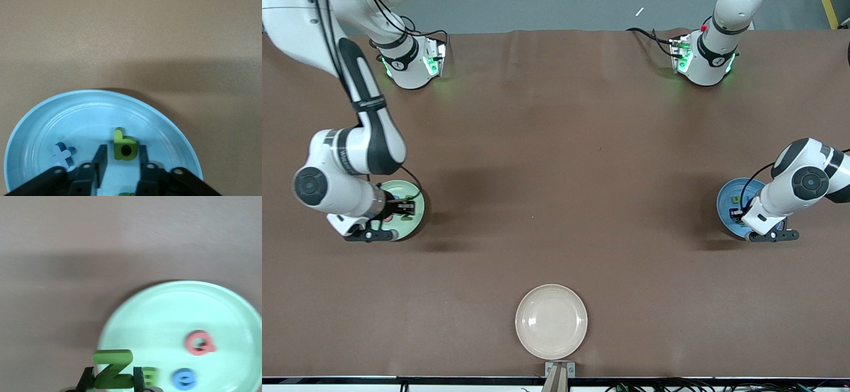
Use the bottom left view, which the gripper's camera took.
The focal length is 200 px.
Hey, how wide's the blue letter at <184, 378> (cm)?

3.1 centimeters

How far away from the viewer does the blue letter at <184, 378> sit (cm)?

25.6 centimeters

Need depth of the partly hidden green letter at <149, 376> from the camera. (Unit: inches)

10.3 inches

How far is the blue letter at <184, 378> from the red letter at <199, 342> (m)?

0.053 meters

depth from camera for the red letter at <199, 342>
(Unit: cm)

24.5 centimeters

